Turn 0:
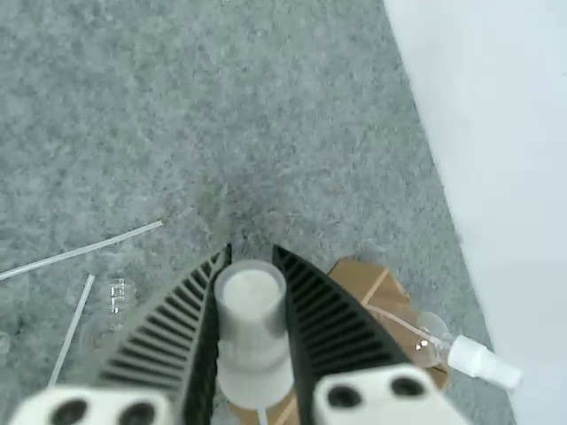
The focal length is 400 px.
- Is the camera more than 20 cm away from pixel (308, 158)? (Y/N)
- Y
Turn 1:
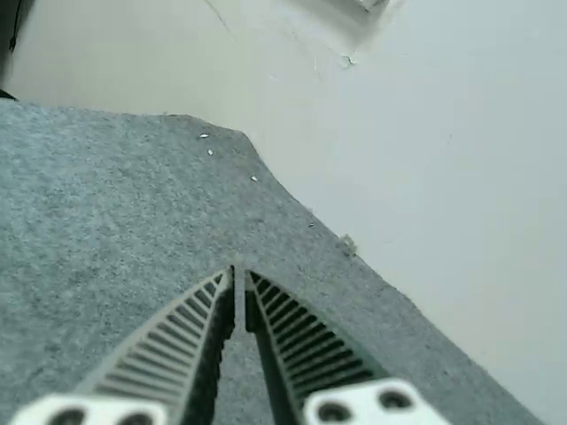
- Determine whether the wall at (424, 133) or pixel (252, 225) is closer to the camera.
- That's pixel (252, 225).
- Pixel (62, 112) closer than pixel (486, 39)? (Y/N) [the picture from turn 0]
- Y
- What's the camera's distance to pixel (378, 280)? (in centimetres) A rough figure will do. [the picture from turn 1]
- 40 cm or so.
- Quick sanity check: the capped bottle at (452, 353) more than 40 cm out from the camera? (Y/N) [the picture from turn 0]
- N
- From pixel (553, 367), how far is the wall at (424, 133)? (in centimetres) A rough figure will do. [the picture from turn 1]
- About 28 cm, straight-line.
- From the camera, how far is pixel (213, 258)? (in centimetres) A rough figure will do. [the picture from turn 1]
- I'd estimate 31 cm.
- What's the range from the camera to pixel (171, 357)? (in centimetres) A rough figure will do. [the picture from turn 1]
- Close to 9 cm.
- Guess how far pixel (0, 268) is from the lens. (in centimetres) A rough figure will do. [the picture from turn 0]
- 20 cm from the camera.
